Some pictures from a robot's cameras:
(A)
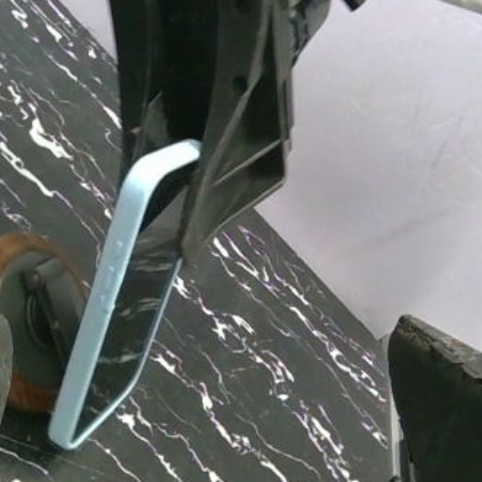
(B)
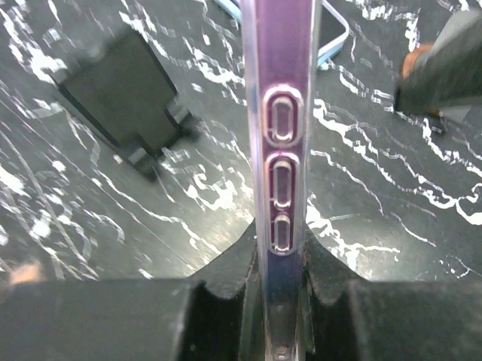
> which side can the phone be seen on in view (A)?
left
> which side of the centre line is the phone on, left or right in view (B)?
right
